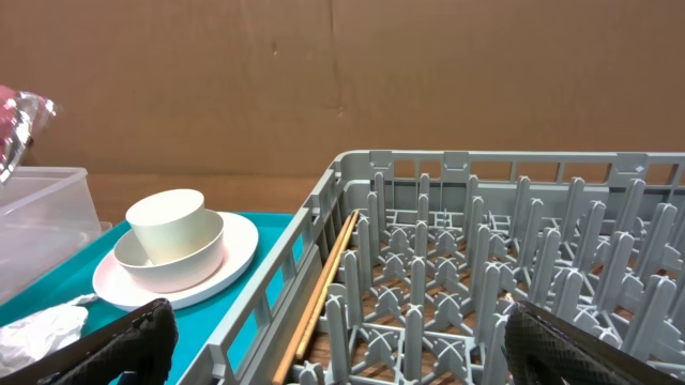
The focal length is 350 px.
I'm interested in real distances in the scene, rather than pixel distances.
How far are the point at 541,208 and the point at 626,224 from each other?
15.1cm

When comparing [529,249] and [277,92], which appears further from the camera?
[277,92]

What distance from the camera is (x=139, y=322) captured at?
3.14 inches

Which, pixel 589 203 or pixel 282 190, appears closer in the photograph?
pixel 589 203

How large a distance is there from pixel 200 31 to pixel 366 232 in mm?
477

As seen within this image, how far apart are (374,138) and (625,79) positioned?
37.0 cm

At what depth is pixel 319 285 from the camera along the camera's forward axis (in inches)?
13.46

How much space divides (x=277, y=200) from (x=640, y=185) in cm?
47.9

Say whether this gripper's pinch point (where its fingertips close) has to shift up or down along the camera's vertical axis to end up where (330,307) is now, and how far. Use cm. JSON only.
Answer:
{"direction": "down", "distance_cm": 4.5}

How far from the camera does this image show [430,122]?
570 millimetres

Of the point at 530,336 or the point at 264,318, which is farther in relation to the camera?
the point at 264,318

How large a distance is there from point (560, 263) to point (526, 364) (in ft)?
1.092

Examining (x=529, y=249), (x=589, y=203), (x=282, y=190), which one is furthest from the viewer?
(x=282, y=190)

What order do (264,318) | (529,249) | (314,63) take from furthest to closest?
(314,63) → (529,249) → (264,318)

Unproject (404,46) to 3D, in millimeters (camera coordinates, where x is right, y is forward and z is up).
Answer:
(99, 529, 221)

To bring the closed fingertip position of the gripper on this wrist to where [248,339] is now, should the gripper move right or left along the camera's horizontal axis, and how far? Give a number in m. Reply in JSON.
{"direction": "left", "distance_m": 0.083}

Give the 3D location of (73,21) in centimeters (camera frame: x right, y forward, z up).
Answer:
(-49.1, 63.5, 31.2)

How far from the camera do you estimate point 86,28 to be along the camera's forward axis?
63.4cm

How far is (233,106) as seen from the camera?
0.635m

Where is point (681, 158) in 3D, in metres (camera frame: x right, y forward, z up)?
(0.364, 0.367, 0.034)

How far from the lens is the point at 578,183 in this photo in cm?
35.8

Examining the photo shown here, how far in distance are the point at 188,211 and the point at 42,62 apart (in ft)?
2.032

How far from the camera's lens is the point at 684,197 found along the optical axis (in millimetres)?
385

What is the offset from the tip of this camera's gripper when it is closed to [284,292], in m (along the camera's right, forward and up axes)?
(-0.045, 0.188, -0.048)

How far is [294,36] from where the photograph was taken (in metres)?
0.557

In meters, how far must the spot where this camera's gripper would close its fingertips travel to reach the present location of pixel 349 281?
0.201

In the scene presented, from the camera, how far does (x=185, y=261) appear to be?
0.354 m
